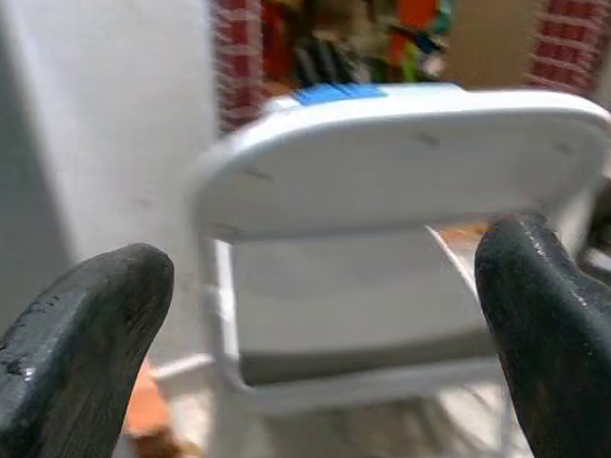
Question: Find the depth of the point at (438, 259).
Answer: Around 85.4 centimeters.

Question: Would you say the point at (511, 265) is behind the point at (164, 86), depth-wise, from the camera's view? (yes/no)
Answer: No.

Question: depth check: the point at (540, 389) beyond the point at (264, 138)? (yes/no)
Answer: No.

